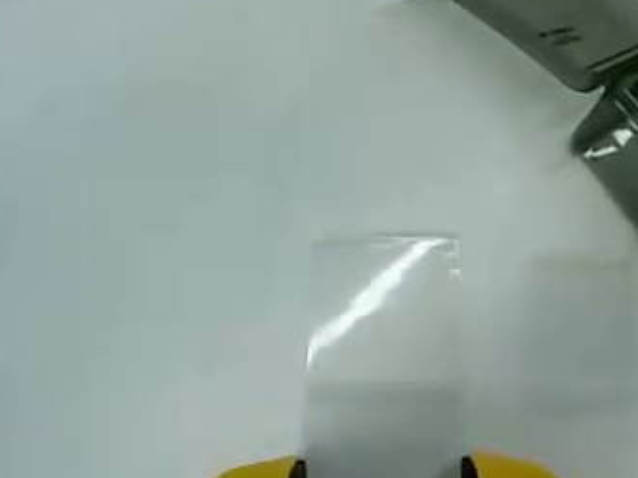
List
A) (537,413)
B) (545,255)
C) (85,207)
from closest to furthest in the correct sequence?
(537,413)
(545,255)
(85,207)

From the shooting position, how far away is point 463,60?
6.83 inches

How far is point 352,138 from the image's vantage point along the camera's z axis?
0.160 meters

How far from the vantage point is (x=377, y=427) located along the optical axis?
0.393ft

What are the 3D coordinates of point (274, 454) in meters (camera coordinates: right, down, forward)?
(-0.017, 0.070, 0.119)

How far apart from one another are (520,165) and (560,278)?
5.0cm

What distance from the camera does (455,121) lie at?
16.0cm

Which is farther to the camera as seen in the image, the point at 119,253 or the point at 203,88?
the point at 203,88

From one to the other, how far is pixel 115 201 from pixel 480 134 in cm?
15.8

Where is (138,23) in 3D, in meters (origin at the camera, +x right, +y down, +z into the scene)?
(-0.116, -0.135, 0.207)

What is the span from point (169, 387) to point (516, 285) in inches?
5.16

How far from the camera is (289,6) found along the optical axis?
19.7cm

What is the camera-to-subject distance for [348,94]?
0.553ft

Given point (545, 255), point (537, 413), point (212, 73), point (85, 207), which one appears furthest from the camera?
point (212, 73)

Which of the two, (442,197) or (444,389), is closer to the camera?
(444,389)

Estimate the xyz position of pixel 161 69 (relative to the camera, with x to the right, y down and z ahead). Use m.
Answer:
(-0.084, -0.089, 0.187)

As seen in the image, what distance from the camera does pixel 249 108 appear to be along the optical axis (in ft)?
0.559

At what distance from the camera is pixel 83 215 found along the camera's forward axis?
0.523 feet

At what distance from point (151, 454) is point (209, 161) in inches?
4.54

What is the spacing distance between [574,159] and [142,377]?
0.198m

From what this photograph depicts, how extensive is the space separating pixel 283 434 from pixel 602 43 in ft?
0.726

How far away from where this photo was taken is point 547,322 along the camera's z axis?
12.7 cm

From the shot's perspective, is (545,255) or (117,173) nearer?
(545,255)
